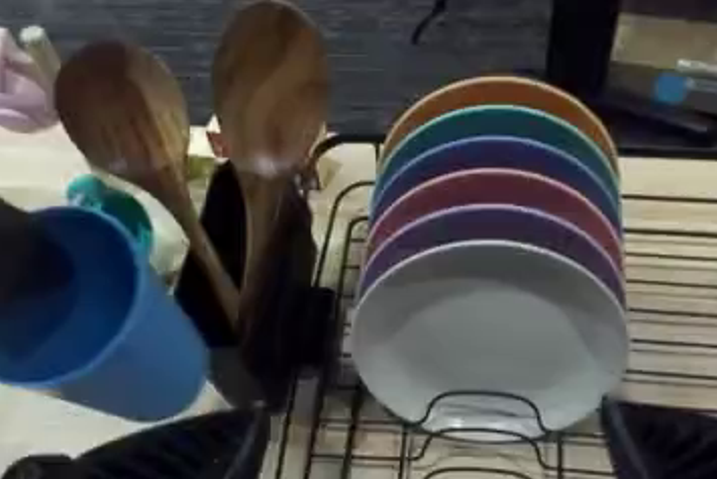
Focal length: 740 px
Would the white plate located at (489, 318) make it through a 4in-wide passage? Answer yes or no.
No
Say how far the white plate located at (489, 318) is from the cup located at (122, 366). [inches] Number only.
9.6
